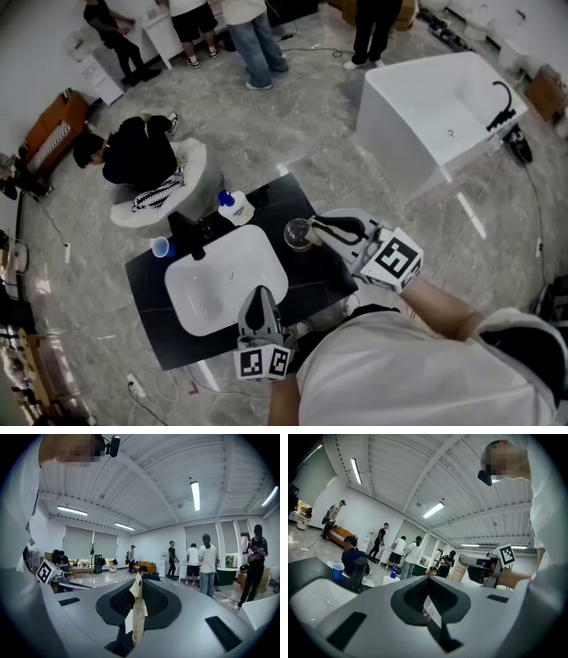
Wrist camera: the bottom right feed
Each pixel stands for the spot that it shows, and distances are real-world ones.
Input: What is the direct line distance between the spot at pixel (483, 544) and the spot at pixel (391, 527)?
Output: 5.25 m.
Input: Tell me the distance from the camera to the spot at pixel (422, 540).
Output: 4.02 m.
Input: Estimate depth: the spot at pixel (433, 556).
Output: 4.35 m.
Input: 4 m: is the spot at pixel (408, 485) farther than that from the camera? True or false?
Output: False.
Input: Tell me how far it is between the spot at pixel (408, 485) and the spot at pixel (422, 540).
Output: 2.92 m.
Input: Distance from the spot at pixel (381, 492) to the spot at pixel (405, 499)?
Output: 1.23 m.
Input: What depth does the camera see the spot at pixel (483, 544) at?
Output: 3.35 m.
